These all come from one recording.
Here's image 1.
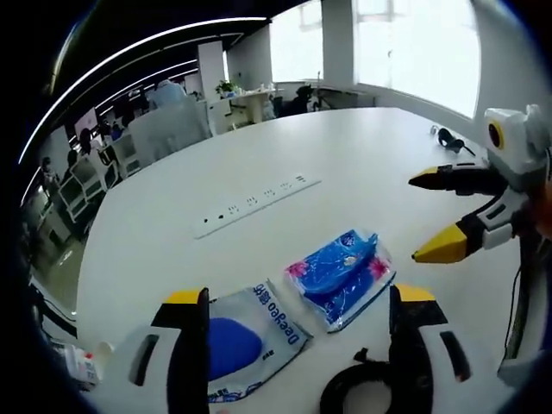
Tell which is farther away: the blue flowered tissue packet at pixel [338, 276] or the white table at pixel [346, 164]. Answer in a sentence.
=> From the camera's viewpoint, the farther of the blue flowered tissue packet at pixel [338, 276] and the white table at pixel [346, 164] is the white table.
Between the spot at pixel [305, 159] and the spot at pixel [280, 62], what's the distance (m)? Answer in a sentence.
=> The actual distance between the spot at pixel [305, 159] and the spot at pixel [280, 62] is close to 3.842 m.
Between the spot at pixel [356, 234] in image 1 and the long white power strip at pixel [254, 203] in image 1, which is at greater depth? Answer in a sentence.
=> For the spot at pixel [356, 234] in image 1 versus the long white power strip at pixel [254, 203] in image 1, the deeper object is the long white power strip at pixel [254, 203] in image 1.
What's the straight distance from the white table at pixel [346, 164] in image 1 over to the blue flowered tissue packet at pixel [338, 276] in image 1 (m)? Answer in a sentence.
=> A string stretched from the white table at pixel [346, 164] in image 1 to the blue flowered tissue packet at pixel [338, 276] in image 1 would measure 0.346 m.
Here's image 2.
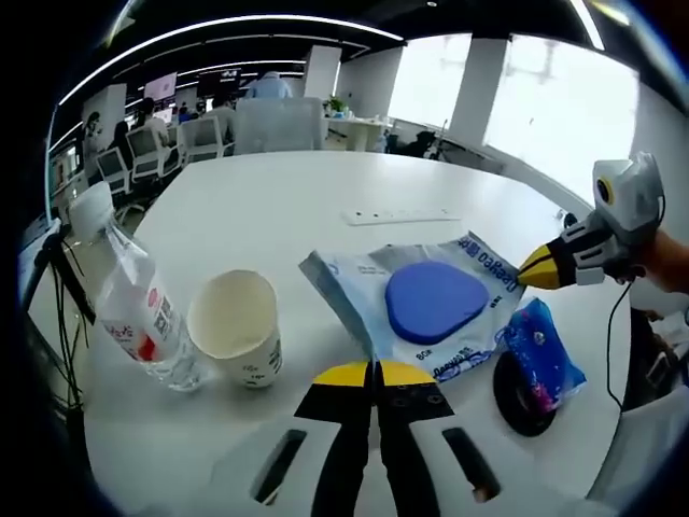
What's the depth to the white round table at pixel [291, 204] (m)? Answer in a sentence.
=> The camera is separated from the white round table at pixel [291, 204] by 0.421 m.
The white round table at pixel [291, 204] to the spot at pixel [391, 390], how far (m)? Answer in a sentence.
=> A string stretched from the white round table at pixel [291, 204] to the spot at pixel [391, 390] would measure 0.412 m.
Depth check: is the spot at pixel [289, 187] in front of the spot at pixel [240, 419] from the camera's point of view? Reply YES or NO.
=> NO
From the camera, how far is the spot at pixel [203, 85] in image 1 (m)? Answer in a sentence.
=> Looking through the camera, the spot at pixel [203, 85] in image 1 is about 3.647 m away.
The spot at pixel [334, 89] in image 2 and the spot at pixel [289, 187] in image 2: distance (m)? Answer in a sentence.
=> The spot at pixel [334, 89] in image 2 and the spot at pixel [289, 187] in image 2 are 5.436 m apart.
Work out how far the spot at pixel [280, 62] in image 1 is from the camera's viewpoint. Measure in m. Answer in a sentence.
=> From the lens, the spot at pixel [280, 62] in image 1 is about 2.876 m away.
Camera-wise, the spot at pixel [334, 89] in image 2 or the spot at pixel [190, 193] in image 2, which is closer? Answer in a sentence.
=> The spot at pixel [334, 89] in image 2 and the spot at pixel [190, 193] in image 2 differ in depth, and the closer of them is the spot at pixel [190, 193] in image 2.
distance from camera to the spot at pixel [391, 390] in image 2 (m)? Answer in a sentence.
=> The spot at pixel [391, 390] in image 2 appears at a camera distance of 0.081 m.
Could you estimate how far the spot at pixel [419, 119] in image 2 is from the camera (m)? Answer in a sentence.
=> The camera's distance to the spot at pixel [419, 119] in image 2 comes out to 3.079 m.
